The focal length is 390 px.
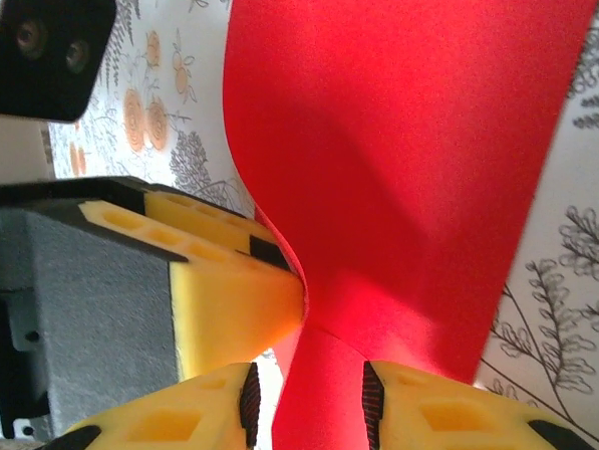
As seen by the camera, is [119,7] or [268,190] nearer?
[268,190]

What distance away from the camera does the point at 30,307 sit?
0.10 m

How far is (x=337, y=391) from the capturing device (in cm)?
12.6

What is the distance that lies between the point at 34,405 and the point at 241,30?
0.444ft

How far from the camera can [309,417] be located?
13.5cm

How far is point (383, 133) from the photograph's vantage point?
0.333 ft

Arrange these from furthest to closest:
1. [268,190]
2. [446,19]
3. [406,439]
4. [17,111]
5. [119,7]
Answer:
1. [119,7]
2. [268,190]
3. [17,111]
4. [446,19]
5. [406,439]

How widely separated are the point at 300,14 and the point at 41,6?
6.9 cm

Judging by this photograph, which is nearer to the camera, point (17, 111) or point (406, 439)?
point (406, 439)

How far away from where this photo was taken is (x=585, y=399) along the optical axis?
0.07m

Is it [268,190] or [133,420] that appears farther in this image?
[268,190]

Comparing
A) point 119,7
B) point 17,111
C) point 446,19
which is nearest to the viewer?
point 446,19

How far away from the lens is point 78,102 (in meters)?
0.13

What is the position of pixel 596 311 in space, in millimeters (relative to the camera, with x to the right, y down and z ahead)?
(55, 16, 71)

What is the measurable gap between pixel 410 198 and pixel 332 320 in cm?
4.9

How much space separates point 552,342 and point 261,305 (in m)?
0.07

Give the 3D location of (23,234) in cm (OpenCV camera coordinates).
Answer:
(-6.3, 0.2, 9.0)

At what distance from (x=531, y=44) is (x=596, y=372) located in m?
0.06

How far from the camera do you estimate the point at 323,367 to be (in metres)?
0.13

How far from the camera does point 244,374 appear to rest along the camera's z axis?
81 mm

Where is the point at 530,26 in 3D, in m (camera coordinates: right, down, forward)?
(0.043, -0.037, 0.072)

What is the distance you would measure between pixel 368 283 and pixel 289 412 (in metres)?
0.06

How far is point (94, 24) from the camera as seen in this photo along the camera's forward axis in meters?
0.12
